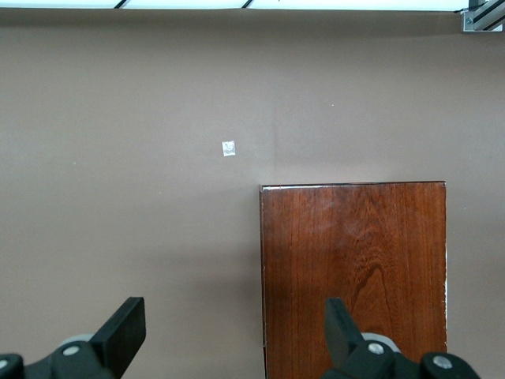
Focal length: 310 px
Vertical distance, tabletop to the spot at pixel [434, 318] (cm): 21.0
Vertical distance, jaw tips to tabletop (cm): 46.5
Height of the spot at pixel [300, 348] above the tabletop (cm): 21.0
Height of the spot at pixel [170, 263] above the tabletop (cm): 0.0
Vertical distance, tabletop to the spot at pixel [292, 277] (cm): 21.0
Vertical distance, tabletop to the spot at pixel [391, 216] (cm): 21.0
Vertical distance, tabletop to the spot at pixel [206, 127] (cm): 0.0
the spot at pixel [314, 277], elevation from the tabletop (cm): 21.0
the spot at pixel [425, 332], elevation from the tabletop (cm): 21.0
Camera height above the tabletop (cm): 62.8
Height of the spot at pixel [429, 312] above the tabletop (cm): 21.0
